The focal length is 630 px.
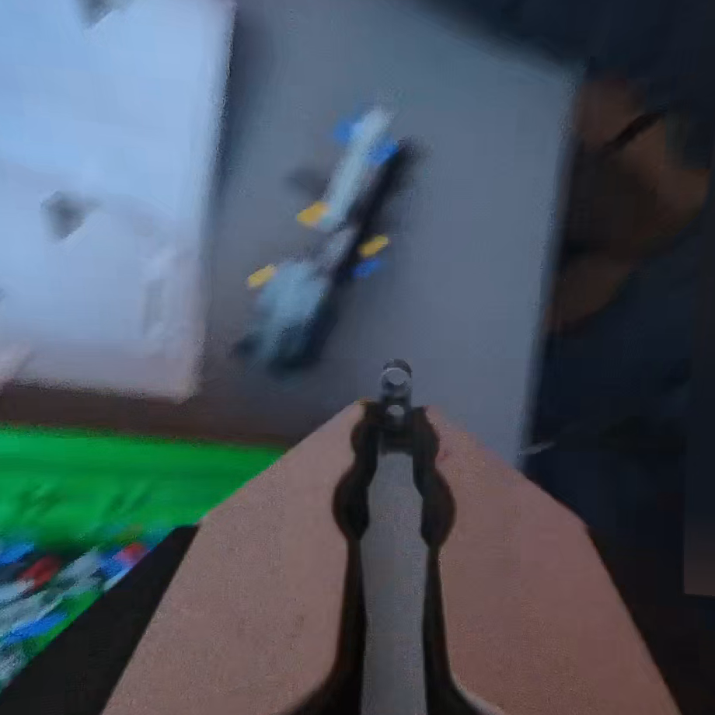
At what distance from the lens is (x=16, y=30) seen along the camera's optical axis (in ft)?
0.941

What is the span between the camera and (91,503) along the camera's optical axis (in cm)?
20.5

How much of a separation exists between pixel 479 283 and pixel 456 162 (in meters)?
0.077

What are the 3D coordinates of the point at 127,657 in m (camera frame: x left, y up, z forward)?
(0.027, -0.036, 0.072)

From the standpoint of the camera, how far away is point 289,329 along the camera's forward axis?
0.287 meters

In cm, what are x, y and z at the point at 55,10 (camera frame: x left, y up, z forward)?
(11.9, 13.4, 29.4)

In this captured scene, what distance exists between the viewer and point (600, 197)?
0.564m

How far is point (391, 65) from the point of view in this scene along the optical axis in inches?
15.76

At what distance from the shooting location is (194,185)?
311mm

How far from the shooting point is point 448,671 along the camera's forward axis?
67 millimetres

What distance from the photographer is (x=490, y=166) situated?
16.05 inches

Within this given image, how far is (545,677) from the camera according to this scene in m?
0.065

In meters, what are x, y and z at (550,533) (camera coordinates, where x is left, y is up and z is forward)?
(-0.030, -0.027, 0.089)
